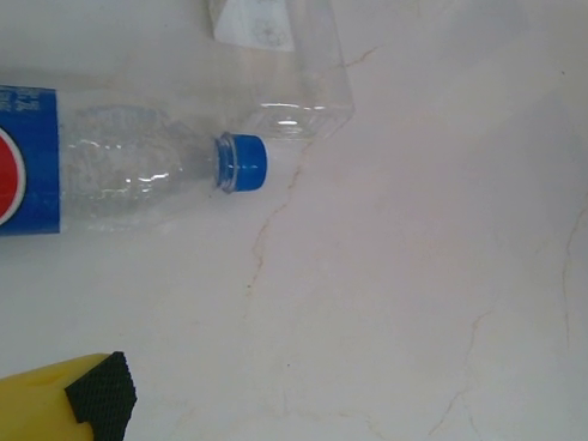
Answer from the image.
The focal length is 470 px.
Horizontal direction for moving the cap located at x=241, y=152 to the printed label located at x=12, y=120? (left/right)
left
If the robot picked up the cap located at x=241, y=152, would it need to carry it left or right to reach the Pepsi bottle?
left
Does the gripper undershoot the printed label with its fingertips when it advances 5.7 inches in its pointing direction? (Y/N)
N
